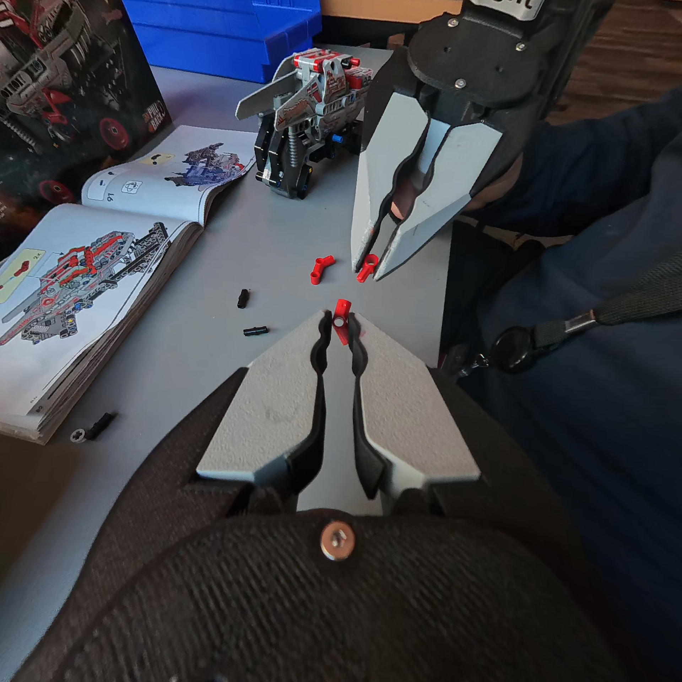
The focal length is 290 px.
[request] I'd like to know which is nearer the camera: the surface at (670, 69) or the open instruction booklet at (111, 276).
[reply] the open instruction booklet at (111, 276)
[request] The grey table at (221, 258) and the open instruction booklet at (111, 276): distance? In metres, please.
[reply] 0.08 metres
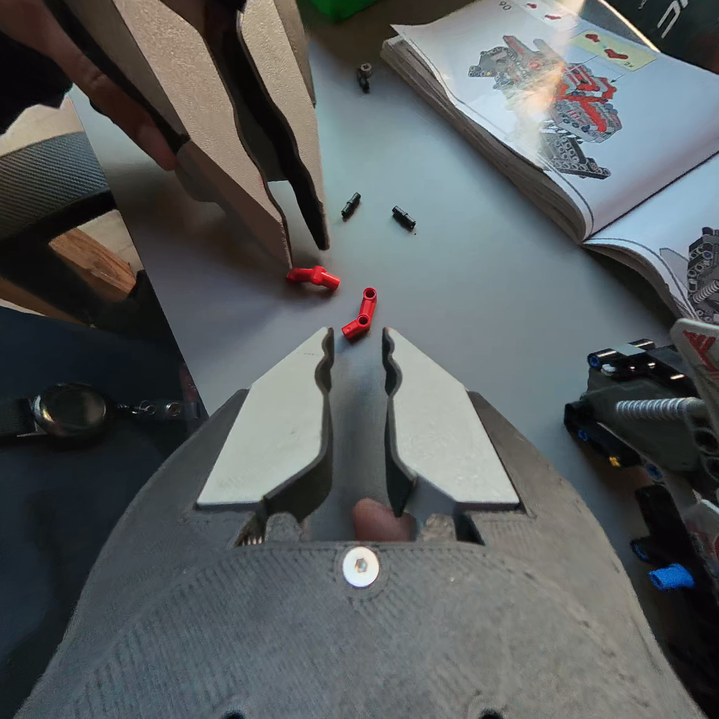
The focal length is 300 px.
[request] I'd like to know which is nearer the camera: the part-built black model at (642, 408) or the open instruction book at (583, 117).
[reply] the part-built black model
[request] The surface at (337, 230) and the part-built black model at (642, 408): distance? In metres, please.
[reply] 0.17 metres
